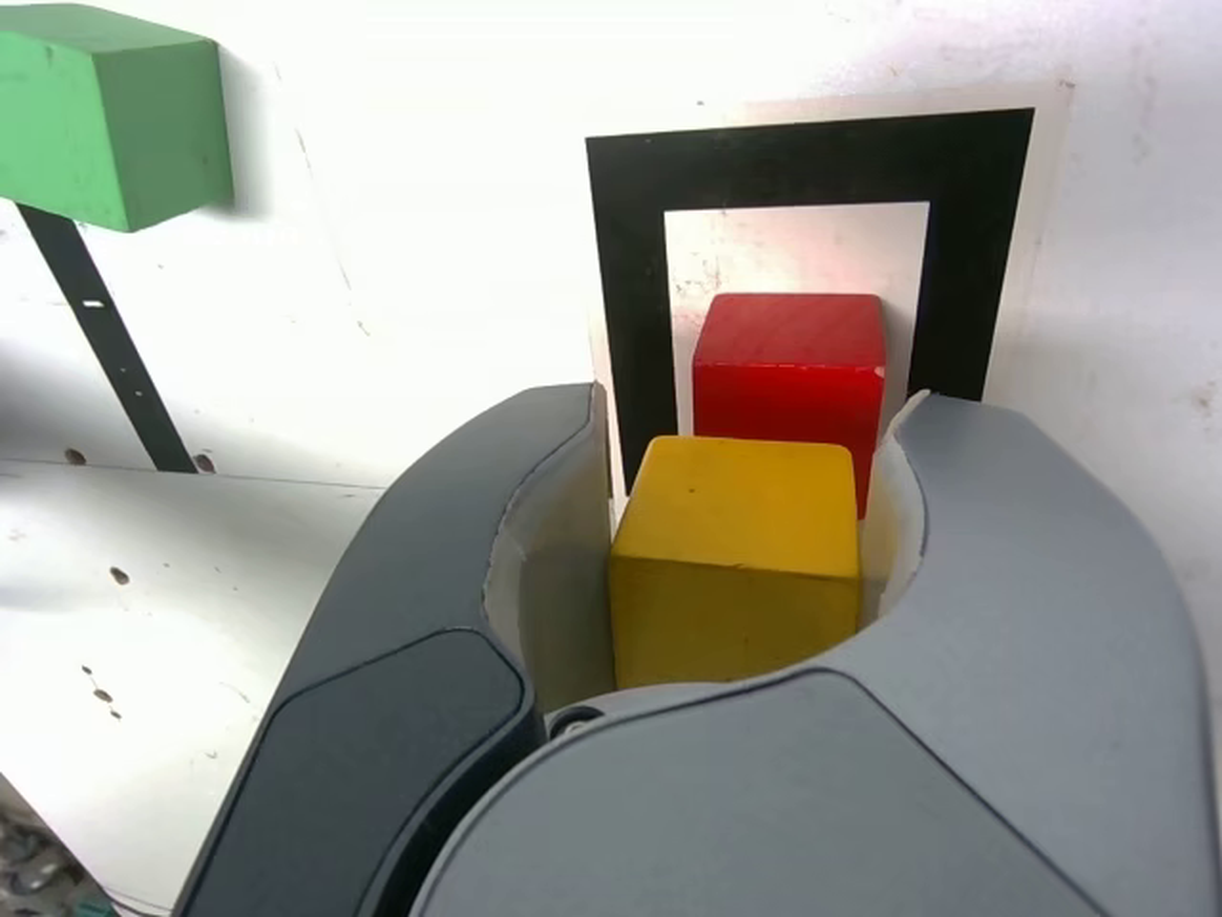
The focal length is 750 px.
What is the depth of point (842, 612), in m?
0.112
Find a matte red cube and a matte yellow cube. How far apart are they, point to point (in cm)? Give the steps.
Matte red cube: pixel (793, 369), depth ≈ 15.8 cm
Matte yellow cube: pixel (739, 562), depth ≈ 11.5 cm
Gap across the image ≈ 4.0 cm
Depth gap = 15.8 - 11.5 = 4.3 cm
Distance = √(gap across the image² + depth gap²) = √(4.0² + 4.3²) = 5.9 cm
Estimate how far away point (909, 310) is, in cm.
18.2
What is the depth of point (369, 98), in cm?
18.7
